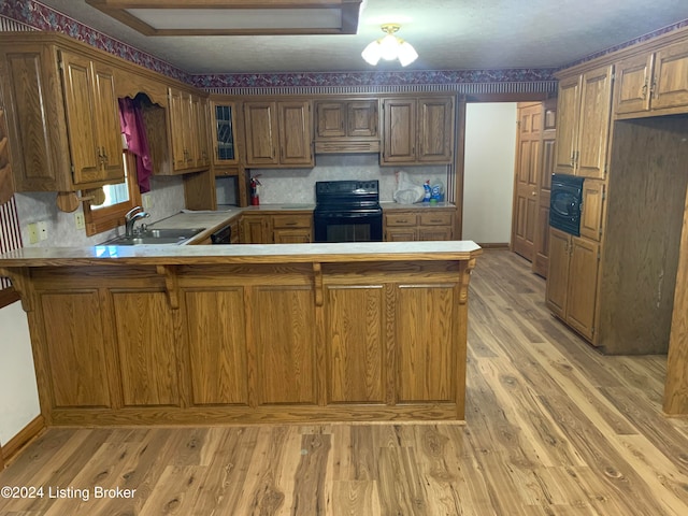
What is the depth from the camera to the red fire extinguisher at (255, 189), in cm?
591.4
